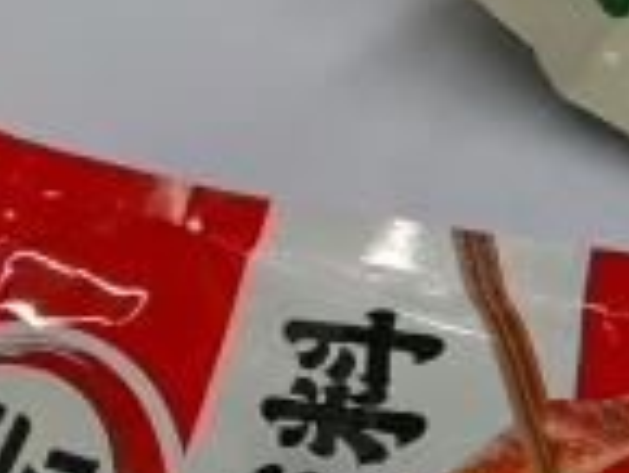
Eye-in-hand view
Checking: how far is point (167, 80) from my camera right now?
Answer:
209 mm.
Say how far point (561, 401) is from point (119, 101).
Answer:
Estimated: 113 mm.
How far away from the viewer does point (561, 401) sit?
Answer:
About 148 mm from the camera.
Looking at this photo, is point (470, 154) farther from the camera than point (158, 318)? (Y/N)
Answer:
Y
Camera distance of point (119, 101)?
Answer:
Its depth is about 205 mm.
